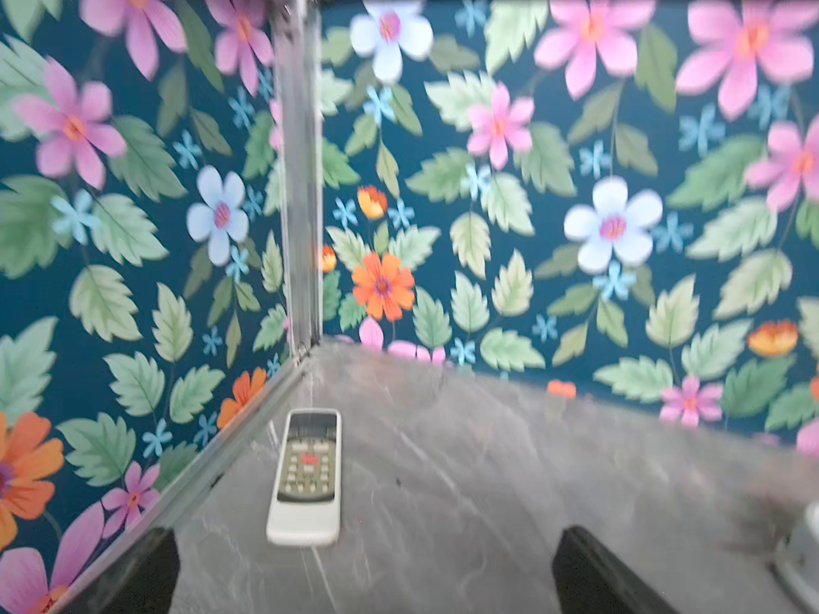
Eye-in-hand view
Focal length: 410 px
What's the distance between the gripper's fingertips and the remote at (306, 477)? Tell me briefly.
Answer: 10.0 inches.
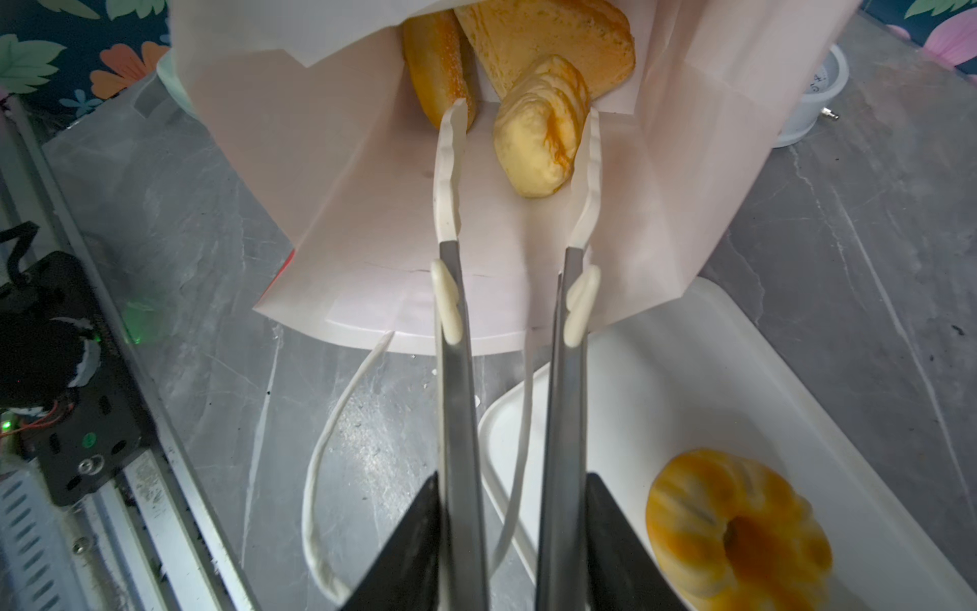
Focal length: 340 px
What's the distance between the gripper's fingertips and the triangular pastry at (550, 32)? Tell me briefly.
Answer: 9.8 inches.
